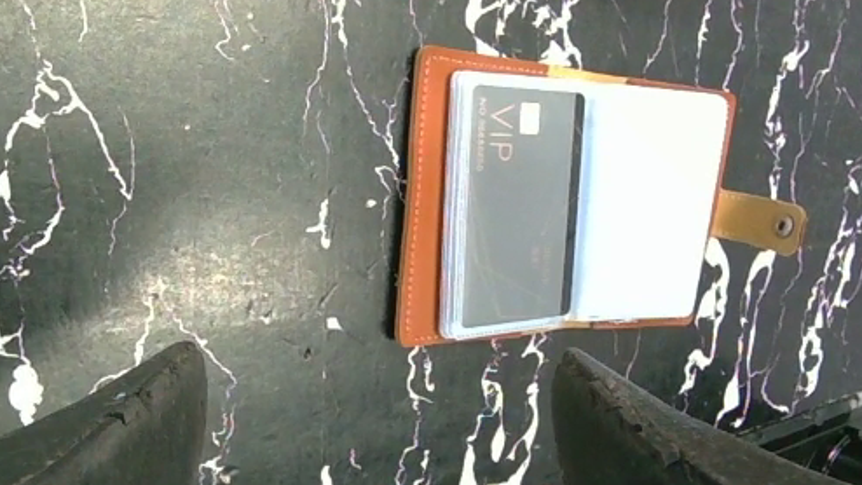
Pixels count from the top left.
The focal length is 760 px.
Input: Which is at a greater distance from the camera, the card holder located at (763, 222) or the dark card located at (522, 126)?
Output: the card holder
Input: Report the longest visible dimension of the dark card located at (522, 126). In inches, please.
Output: about 3.3 in
